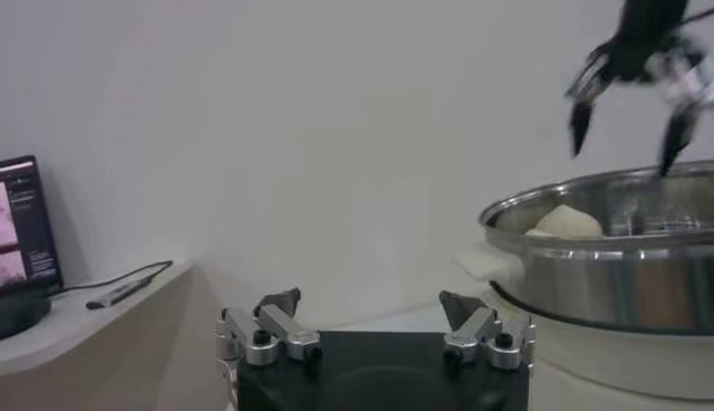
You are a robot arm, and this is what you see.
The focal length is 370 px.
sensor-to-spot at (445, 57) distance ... 0.675 m
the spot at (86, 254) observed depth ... 0.730 m
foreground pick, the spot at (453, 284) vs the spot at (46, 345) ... the spot at (46, 345)
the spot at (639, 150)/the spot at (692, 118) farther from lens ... the spot at (639, 150)
